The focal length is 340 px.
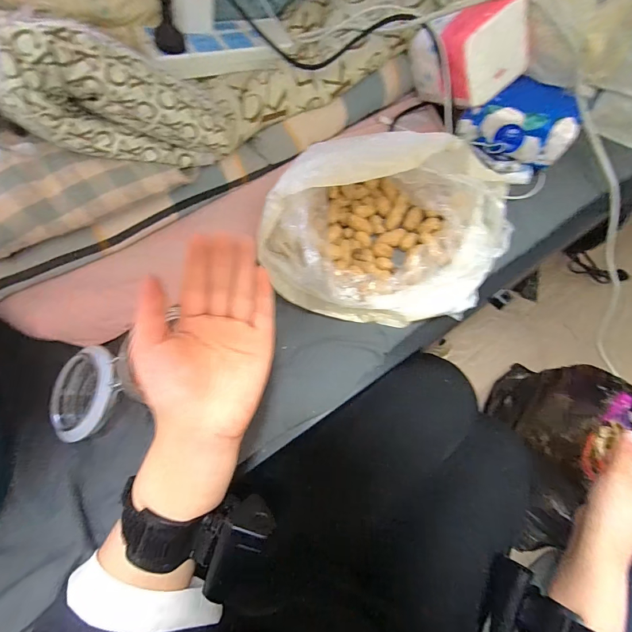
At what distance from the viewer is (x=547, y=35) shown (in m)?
0.402

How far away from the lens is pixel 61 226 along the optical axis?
1.121 feet

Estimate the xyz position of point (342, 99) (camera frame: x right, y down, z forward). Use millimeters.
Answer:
(35, -291, 459)

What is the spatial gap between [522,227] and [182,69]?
47.2cm

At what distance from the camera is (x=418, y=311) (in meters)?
0.384

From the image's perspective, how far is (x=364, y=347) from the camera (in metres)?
0.386

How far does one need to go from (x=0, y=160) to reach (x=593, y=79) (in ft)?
2.167

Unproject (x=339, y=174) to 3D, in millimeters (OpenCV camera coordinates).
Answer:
(25, -151, 365)

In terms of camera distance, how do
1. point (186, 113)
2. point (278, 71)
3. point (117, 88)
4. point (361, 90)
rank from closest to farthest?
point (117, 88)
point (186, 113)
point (278, 71)
point (361, 90)

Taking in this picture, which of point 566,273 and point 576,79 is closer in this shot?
point 576,79

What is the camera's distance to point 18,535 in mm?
308

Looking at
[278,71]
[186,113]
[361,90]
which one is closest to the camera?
[186,113]

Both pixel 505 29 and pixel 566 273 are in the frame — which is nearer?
pixel 505 29

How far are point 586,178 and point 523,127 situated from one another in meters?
0.111

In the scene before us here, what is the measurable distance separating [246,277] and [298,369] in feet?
0.576

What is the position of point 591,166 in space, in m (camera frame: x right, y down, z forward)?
(0.361, -0.196, 0.447)

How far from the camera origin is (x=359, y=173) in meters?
0.371

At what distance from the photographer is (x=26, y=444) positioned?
0.345 meters

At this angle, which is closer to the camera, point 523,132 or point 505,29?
point 505,29

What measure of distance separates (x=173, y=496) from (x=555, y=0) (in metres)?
0.639

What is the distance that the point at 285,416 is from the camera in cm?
36.9

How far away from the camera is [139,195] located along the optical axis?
0.364 metres

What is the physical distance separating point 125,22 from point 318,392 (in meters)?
0.474
